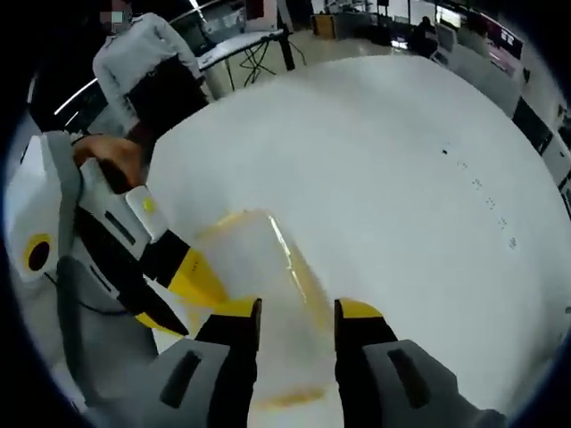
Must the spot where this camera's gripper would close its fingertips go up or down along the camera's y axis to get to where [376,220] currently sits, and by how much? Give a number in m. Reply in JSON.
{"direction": "up", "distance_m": 0.050}

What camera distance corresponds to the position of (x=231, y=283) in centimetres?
21.9

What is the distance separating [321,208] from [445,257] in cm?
18.0

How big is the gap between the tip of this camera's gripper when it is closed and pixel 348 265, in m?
0.091

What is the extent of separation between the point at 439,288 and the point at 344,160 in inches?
8.81

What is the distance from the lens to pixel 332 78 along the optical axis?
0.404 metres

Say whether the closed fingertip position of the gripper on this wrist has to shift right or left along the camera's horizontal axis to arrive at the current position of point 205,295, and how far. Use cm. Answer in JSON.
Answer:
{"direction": "left", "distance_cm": 6.4}

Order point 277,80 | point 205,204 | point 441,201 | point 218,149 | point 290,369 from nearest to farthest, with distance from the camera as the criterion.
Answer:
point 290,369 → point 441,201 → point 205,204 → point 218,149 → point 277,80

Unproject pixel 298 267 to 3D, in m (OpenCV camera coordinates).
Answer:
(0.007, 0.059, 0.214)

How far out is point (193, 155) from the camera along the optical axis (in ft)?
1.168

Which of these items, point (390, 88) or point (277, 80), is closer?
point (390, 88)

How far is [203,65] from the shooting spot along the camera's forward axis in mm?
350

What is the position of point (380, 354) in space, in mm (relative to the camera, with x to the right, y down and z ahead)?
(33, 53, 52)

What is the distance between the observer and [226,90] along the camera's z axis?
4.971 feet

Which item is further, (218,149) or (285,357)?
(218,149)

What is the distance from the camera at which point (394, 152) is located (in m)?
0.258

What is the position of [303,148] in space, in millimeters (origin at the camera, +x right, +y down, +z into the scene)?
(18, -111, 294)

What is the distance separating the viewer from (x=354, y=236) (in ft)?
0.708

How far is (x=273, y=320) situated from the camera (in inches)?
7.51

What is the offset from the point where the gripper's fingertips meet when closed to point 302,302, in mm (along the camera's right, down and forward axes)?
(0, 41, 67)

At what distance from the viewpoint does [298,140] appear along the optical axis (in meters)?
0.306

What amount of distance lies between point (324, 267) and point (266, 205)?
0.114m

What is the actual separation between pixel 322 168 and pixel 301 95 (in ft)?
0.794

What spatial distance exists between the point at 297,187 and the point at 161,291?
0.884 feet

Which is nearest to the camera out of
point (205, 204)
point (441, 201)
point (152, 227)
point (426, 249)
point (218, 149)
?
point (152, 227)

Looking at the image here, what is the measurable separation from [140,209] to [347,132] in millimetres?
314

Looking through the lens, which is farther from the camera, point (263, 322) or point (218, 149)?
point (218, 149)
